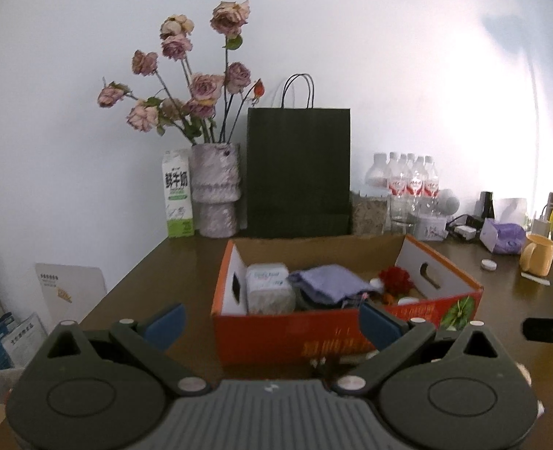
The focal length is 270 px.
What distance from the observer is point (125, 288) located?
1.401ft

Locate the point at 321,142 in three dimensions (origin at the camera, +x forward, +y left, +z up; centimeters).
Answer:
(63.2, -10.9, 19.8)

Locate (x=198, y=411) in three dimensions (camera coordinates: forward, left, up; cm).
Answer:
(4.6, 1.6, -3.9)

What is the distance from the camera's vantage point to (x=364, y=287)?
0.365 meters

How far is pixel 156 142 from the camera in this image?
0.738 metres

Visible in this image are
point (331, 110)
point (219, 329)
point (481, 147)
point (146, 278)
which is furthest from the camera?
point (481, 147)

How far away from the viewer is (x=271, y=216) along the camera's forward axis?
2.224 ft

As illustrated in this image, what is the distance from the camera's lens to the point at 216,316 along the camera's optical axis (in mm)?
242

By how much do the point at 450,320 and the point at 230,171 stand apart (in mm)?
564

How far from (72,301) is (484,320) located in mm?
1338

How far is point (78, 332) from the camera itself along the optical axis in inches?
2.74

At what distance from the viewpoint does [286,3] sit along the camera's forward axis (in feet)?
2.030

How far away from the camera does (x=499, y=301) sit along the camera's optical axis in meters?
0.347

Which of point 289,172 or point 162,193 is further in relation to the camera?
point 162,193

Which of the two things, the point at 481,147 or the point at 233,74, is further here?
the point at 481,147

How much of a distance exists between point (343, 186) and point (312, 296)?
0.384 metres

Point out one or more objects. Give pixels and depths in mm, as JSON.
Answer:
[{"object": "milk carton", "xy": [178, 197], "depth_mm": 684}, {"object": "orange cardboard box", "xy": [311, 336], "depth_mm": 256}, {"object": "red pompom", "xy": [395, 279], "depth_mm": 401}, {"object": "black paper bag", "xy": [298, 172], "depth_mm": 650}, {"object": "tissue pack", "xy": [269, 285], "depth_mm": 364}, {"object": "purple cloth pouch", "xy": [329, 285], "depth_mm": 348}]

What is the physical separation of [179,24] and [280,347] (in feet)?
2.099
